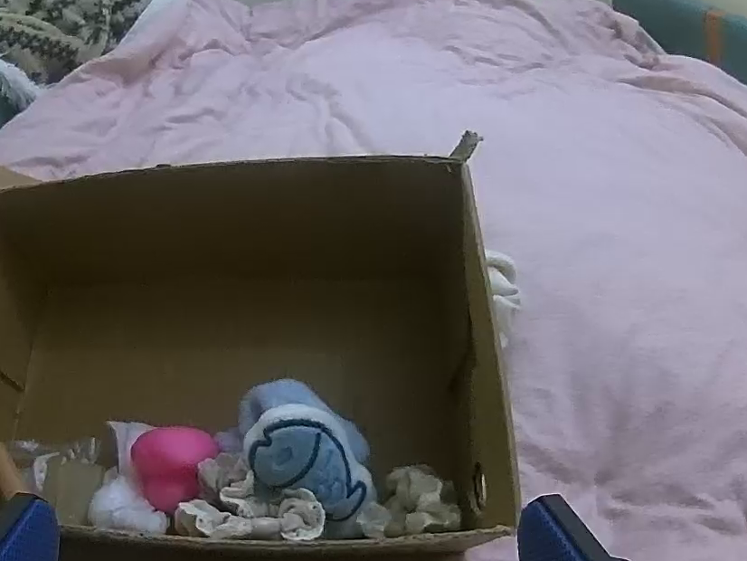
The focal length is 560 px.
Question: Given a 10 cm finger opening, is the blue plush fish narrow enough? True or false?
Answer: True

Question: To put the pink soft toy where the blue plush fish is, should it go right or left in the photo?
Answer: Right

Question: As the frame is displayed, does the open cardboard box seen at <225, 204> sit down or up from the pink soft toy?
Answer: Up

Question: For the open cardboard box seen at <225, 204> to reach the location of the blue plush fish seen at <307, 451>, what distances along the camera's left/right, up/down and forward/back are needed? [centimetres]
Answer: Right 4.4 cm; down 12.4 cm; back 5.8 cm

